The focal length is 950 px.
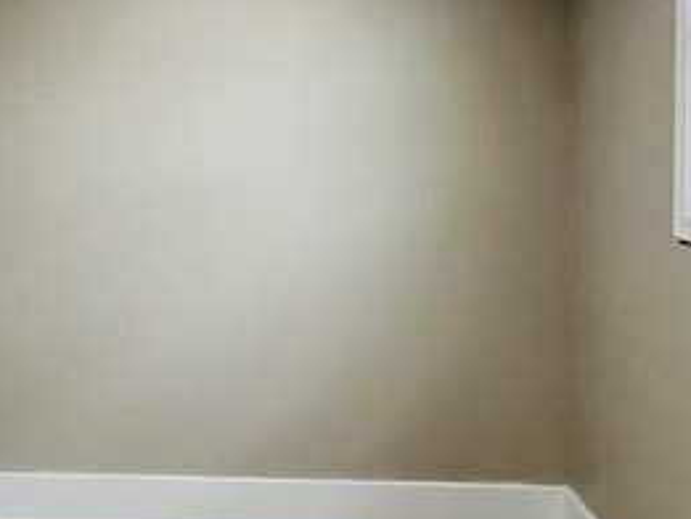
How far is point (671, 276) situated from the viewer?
8.23 feet

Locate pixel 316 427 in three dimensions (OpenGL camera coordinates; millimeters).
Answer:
(-117, -596, -3439)

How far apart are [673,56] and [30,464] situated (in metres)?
2.52

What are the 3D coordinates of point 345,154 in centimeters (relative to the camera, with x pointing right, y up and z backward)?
(-1, 37, -334)

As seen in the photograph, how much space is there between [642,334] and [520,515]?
1.04m

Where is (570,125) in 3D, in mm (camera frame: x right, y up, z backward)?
(743, 458, -3336)

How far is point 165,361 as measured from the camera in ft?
11.1

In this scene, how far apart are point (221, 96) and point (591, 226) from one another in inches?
51.2

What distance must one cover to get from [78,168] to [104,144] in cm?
13

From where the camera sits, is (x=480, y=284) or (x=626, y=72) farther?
(x=480, y=284)

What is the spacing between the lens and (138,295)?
3359mm

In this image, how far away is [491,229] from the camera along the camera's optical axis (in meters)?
3.39

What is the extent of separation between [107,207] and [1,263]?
1.46ft

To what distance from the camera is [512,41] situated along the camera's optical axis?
3327 millimetres

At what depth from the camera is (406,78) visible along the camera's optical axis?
332cm

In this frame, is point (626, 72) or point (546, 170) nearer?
point (626, 72)

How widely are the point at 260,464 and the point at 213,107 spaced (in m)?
1.29

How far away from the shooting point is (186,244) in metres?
3.35

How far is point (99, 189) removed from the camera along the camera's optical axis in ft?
10.9

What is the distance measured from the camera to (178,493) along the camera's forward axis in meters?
3.44
